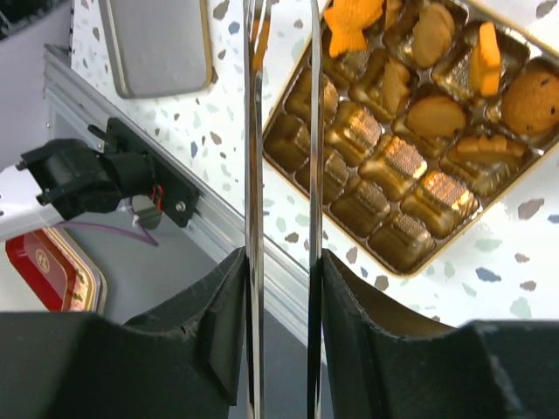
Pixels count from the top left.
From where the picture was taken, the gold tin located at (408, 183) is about 11.6 in away.
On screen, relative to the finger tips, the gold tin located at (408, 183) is higher.
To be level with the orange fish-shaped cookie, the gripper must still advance 7.6 in.
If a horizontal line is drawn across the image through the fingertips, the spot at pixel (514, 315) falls below it.
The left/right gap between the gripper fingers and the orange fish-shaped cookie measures 1.9 in right.
